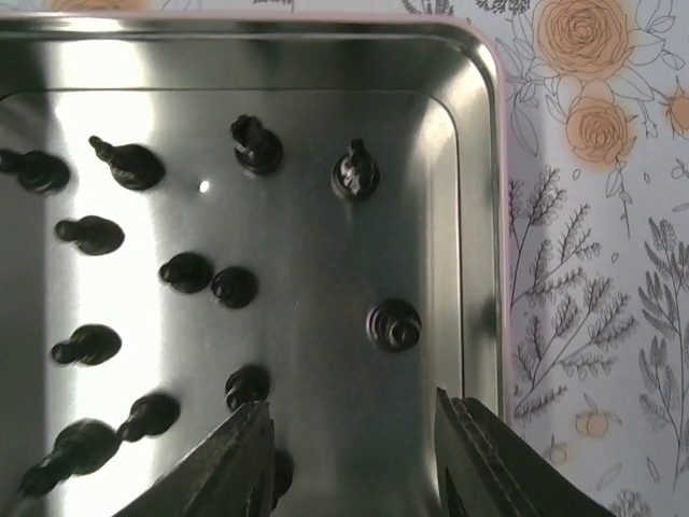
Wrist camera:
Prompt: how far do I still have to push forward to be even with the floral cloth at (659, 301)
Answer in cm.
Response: I'd say 9.4 centimetres.

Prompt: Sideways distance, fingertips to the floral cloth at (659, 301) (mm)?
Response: From here, 120 millimetres to the right.

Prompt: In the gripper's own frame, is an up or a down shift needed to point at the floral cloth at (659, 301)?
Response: You'd move down.

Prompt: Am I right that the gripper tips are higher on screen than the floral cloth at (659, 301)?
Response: No.

